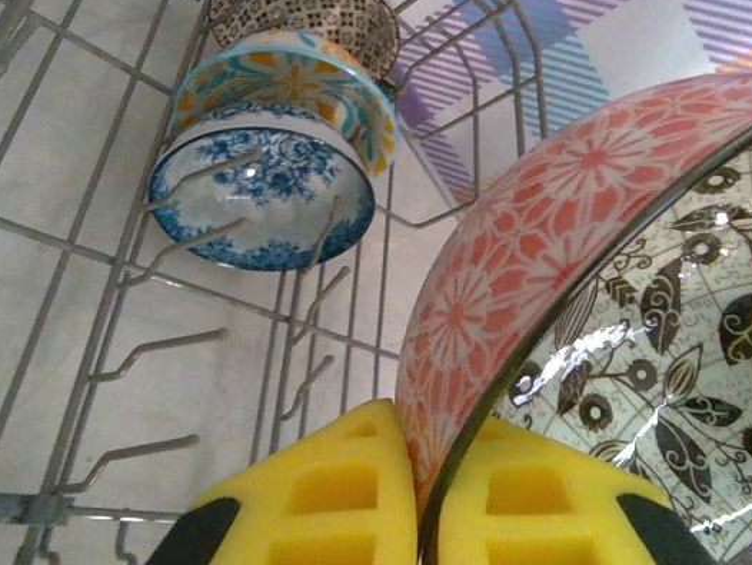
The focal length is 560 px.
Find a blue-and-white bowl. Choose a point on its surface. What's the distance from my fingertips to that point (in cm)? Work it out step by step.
Where the fingertips would meet: at (425, 436), depth ≈ 9.3 cm
Blue-and-white bowl: at (283, 192), depth ≈ 35.0 cm
Ahead = object depth − fingertip depth = 35.0 − 9.3 = 25.7 cm
Right of the fingertips ≈ -8.6 cm
Down from the fingertips ≈ -5.5 cm
Straight-line distance = √(ahead² + right² + down²) = √(25.7² + (-8.6)² + (-5.5)²) = 27.7 cm
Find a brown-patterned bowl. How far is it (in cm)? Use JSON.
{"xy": [646, 296], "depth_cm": 14.9}
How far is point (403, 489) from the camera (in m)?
0.064
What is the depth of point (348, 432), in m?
0.079
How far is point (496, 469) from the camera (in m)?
0.070
